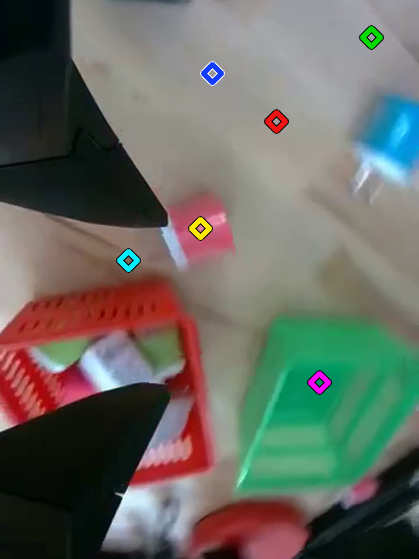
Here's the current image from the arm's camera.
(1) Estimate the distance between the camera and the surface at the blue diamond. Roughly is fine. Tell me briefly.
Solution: Roughly 18 centimeters.
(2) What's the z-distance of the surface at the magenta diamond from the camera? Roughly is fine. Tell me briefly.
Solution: Approximately 32 centimeters.
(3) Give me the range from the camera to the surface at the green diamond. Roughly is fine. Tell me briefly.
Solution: About 19 centimeters.
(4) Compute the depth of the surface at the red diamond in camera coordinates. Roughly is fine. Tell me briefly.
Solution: 20 centimeters.
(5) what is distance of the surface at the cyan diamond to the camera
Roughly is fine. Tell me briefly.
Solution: 23 centimeters.
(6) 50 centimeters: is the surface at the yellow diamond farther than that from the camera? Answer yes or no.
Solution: no
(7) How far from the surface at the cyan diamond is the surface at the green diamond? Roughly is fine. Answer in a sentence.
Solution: My estimate is 17 centimeters.
